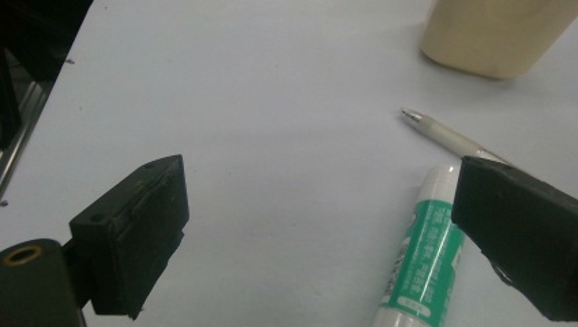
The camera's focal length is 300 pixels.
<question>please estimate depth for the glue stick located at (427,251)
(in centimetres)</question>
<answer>The glue stick located at (427,251) sits about 12.7 cm away.</answer>
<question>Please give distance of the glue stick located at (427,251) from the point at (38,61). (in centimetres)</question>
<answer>Best guess: 138.7 cm.</answer>
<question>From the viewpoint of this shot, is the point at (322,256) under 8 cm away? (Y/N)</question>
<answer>N</answer>
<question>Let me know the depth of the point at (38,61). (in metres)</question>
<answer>Roughly 1.052 m from the viewpoint.</answer>
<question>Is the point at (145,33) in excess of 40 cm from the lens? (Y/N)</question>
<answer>N</answer>
